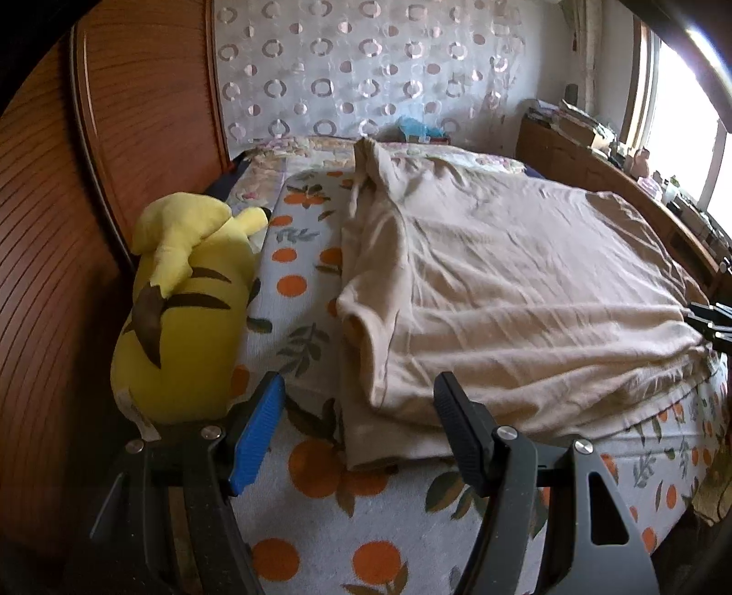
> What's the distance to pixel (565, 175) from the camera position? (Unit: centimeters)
About 136.1 cm.
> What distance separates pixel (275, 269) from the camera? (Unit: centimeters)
That's 19.5 cm.
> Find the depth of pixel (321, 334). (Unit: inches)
Pixel (321, 334) sits about 6.3 in away.
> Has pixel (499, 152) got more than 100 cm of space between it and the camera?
Yes.
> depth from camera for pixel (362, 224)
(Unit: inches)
Maybe 9.0 in.
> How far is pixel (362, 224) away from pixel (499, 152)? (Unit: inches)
My estimate is 90.1 in.
